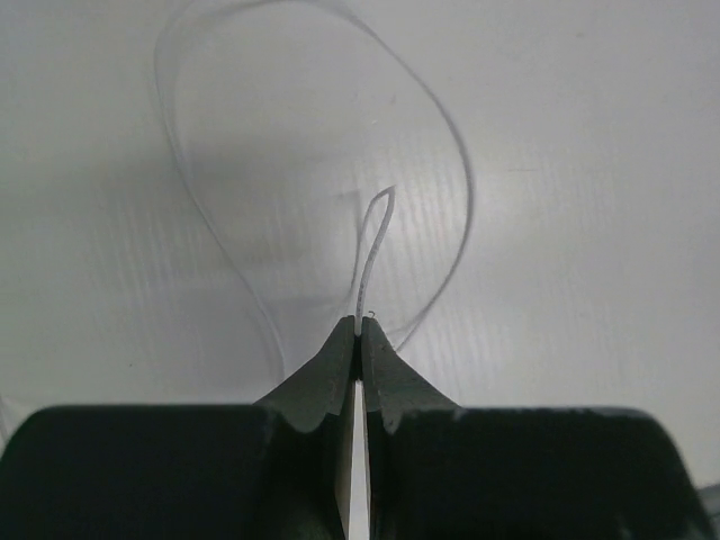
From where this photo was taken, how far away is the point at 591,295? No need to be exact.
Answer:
201 millimeters
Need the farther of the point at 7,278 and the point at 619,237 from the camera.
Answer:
The point at 619,237
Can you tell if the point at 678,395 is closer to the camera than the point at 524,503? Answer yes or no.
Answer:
No
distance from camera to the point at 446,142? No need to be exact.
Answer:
183 millimeters
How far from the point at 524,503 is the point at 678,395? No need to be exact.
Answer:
240 millimeters
